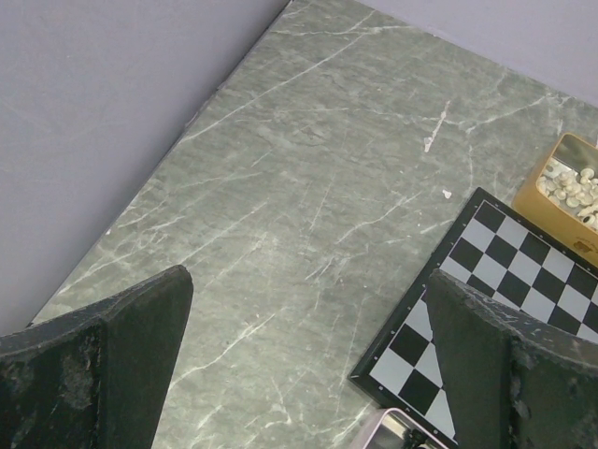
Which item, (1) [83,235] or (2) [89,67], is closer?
(2) [89,67]

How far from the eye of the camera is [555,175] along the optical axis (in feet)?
1.691

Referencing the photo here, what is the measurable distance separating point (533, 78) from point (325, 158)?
0.373m

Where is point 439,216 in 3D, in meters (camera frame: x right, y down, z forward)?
(0.172, -0.010, 0.483)

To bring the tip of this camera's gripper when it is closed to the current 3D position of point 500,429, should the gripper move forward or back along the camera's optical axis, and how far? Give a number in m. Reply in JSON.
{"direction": "back", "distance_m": 0.065}

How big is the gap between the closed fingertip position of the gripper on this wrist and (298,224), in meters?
0.316

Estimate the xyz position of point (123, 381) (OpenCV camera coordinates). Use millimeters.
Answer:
(-43, 39, 102)

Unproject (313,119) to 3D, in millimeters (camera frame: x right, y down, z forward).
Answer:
(20, -138, 531)

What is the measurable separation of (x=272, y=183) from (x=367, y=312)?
186 millimetres

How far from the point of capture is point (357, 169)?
502 mm

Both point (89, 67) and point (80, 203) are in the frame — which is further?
point (80, 203)

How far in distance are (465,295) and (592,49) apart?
62.1cm

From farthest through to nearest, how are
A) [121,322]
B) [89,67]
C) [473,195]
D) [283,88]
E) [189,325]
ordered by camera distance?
[283,88]
[473,195]
[189,325]
[89,67]
[121,322]

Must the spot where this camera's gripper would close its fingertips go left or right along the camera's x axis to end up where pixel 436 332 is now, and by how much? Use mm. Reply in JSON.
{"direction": "right", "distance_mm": 43}

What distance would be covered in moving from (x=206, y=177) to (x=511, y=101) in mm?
452

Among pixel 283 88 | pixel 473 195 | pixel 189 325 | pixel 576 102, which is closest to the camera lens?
pixel 189 325

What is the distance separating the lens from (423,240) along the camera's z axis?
0.468 m

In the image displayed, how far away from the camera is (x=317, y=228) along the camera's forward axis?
0.464 meters

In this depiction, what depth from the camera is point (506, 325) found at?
8.8 centimetres

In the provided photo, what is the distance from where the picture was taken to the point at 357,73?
0.573 m

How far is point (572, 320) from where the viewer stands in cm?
42.2

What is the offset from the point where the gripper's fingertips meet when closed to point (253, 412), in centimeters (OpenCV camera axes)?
(-4.5, 15.8, 22.9)

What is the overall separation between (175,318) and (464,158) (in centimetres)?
48.4

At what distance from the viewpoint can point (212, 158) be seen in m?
0.493

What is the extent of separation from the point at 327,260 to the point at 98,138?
26.3cm

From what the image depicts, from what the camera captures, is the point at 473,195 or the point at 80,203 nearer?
the point at 80,203

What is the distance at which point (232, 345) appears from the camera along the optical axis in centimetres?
40.3
